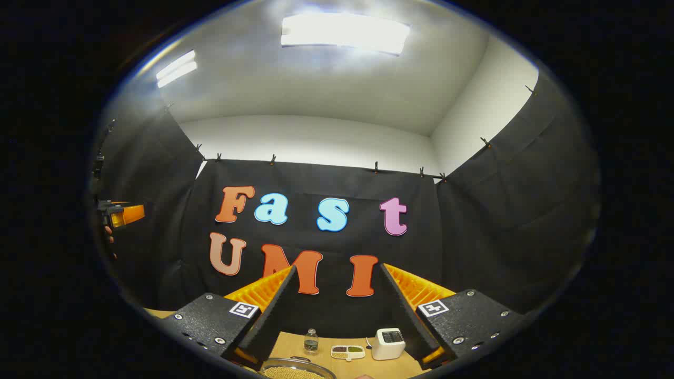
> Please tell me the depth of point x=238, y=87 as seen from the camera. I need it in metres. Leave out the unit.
1.41
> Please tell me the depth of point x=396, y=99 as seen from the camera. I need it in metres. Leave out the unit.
1.73
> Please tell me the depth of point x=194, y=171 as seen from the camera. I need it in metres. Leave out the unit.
0.71
